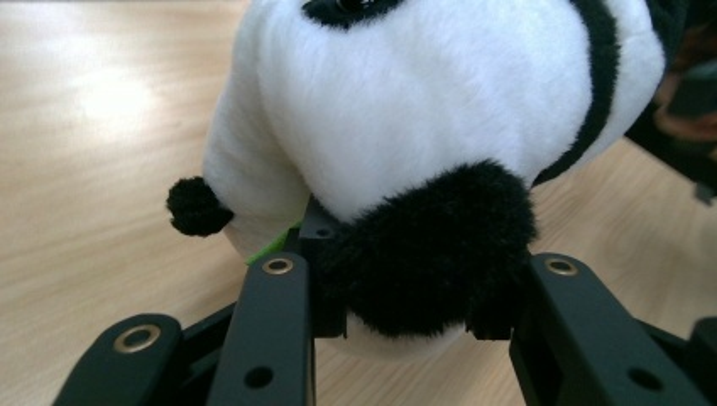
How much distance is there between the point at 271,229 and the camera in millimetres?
141

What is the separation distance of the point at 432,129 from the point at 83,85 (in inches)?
11.15

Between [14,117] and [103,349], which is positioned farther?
[14,117]

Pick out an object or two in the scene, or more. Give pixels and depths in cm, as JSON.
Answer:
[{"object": "panda", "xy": [423, 254], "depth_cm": 7.3}]

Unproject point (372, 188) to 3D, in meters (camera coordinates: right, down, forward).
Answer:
(0.003, -0.003, 0.087)

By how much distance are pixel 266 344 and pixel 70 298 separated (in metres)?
0.169

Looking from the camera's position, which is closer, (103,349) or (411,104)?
(103,349)

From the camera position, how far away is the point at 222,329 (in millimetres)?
71

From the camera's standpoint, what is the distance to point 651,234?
14.08 inches

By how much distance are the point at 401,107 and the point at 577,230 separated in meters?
0.302

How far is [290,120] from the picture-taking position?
10.1 centimetres

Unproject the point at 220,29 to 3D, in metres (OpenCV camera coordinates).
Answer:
(-0.139, -0.175, 0.368)

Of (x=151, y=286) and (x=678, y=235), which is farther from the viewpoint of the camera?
(x=678, y=235)

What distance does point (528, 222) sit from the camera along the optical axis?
74mm

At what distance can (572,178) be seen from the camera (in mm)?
383

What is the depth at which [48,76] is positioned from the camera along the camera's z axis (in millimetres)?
256

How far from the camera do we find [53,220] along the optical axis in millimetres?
191

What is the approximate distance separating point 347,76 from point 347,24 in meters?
0.014
